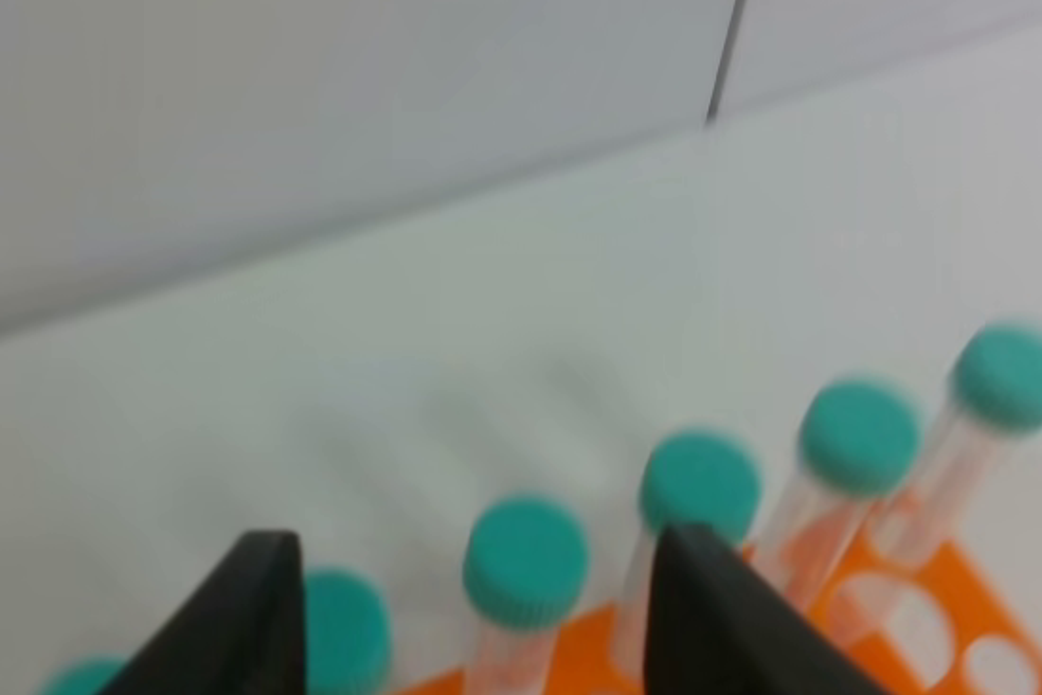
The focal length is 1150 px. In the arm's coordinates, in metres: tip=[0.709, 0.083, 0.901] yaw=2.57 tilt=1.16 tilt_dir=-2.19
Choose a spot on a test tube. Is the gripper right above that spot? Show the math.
Test tube: pixel (520, 616)
Going straight down, the gripper lands: below the image
Error right in the image ≈ 0.015 m
Error up in the image ≈ 0.034 m
Image right, in the arm's axes = (cos(yaw), sin(yaw)) = (cos(2.57), sin(2.57)) = (-0.841, 0.541)
Image up, in the arm's axes = (-sin(yaw), cos(yaw)) = (-0.541, -0.841)
Move = error right · image right + error up · image up = 0.015 · (-0.841, 0.541) + 0.034 · (-0.541, -0.841) = (-0.031, -0.020) m
Goal = tip + move = (0.709, 0.083) + (-0.031, -0.020) = (0.678, 0.063) m
Length of the move = √((-0.031)² + (-0.020)²) = 0.037 m
Lined up (within 0.02 m)? 0.037 ≥ 0.02, so no
